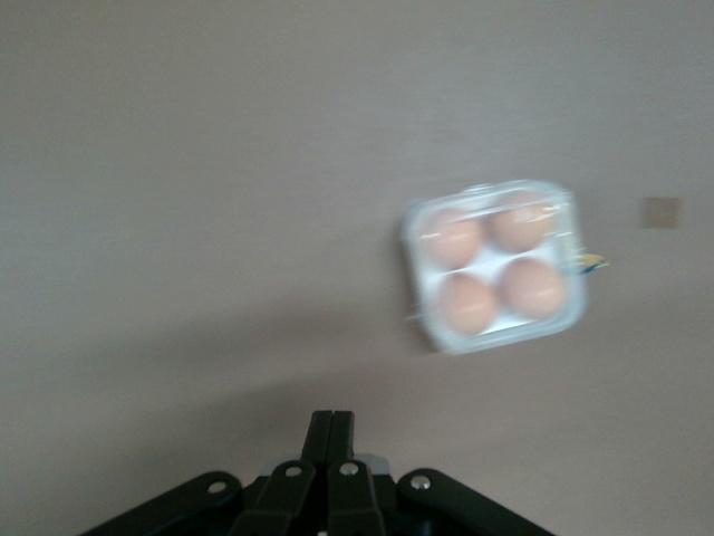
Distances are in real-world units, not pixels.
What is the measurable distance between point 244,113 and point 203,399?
0.21m

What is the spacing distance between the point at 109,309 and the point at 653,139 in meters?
0.42

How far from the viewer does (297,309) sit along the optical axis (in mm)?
319

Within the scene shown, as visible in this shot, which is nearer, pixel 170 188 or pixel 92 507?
pixel 170 188

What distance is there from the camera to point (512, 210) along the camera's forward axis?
0.26 m

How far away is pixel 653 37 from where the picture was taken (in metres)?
0.31

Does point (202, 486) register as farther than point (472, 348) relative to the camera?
No

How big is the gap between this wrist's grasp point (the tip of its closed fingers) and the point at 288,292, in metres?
0.17

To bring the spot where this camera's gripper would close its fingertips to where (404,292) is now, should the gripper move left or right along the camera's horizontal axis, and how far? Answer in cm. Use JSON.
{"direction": "right", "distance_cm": 4.3}

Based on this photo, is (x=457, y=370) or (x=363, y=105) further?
(x=457, y=370)

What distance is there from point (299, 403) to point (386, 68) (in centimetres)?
25.2

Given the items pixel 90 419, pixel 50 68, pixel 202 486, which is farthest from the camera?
pixel 90 419

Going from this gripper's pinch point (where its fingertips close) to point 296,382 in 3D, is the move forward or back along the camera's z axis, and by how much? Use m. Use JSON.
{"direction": "forward", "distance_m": 0.160}

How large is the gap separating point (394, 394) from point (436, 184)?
0.522 ft

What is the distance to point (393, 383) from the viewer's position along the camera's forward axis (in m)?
0.33

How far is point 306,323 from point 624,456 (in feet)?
0.89

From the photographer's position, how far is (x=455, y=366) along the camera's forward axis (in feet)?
1.07

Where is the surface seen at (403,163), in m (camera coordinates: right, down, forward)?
(0.031, -0.078, 0.310)

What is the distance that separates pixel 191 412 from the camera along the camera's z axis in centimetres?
32.4

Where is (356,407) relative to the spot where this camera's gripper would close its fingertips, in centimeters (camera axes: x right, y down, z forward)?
(0.7, 3.9, 16.3)

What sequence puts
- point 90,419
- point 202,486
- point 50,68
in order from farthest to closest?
1. point 90,419
2. point 50,68
3. point 202,486

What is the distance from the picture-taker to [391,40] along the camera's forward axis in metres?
0.30

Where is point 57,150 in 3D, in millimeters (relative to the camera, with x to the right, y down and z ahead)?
(-214, -86, 302)

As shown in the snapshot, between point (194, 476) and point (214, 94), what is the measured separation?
0.28 metres

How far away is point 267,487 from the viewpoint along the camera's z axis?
111 millimetres

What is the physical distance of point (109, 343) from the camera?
317 mm

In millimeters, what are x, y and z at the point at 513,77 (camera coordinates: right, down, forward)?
(109, -139, 307)
